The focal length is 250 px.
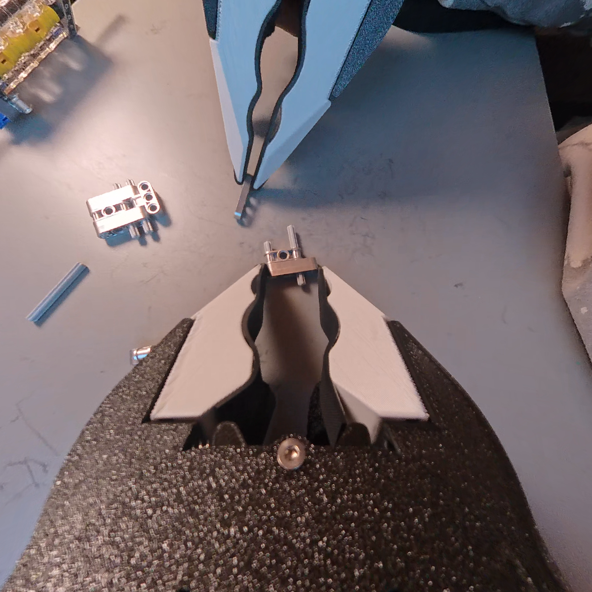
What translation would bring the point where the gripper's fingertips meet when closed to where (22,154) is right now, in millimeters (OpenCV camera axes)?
(-178, -77, 8)

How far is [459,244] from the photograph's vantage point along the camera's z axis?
6.59 inches

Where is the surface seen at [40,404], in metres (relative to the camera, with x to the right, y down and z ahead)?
(-0.133, 0.057, 0.130)

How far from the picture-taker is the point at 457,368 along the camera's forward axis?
0.487 feet

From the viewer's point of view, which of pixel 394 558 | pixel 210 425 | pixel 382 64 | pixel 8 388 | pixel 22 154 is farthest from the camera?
pixel 382 64

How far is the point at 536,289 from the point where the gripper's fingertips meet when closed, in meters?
0.158

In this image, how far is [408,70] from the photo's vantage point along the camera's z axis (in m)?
0.200

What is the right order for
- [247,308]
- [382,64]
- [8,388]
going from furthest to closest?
[382,64]
[8,388]
[247,308]

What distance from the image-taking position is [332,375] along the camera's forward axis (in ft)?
0.242

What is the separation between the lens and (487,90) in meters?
0.200

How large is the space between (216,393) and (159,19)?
0.944ft

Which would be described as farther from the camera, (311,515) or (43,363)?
(43,363)

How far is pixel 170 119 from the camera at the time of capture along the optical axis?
0.574ft

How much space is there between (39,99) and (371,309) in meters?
0.260

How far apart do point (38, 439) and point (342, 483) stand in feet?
0.538

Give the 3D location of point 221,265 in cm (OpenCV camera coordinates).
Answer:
(-4.6, -1.9, 15.4)

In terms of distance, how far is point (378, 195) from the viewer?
0.172 m

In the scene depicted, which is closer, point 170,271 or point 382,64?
point 170,271

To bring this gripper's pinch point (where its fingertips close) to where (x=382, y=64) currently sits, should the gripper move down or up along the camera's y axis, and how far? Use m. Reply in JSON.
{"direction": "up", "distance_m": 0.172}

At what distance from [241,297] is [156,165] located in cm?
12.7

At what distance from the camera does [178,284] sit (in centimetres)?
14.9

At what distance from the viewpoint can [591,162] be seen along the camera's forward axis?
0.589 feet

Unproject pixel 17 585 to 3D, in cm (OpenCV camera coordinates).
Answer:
(-4.4, 4.6, 4.0)

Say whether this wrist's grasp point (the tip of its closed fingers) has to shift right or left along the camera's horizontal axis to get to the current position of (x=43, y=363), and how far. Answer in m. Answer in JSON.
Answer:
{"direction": "left", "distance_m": 0.136}

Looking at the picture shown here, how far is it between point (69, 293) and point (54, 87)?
6.03 inches

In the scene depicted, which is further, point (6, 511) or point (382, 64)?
point (382, 64)

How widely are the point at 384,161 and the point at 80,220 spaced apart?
20.5cm
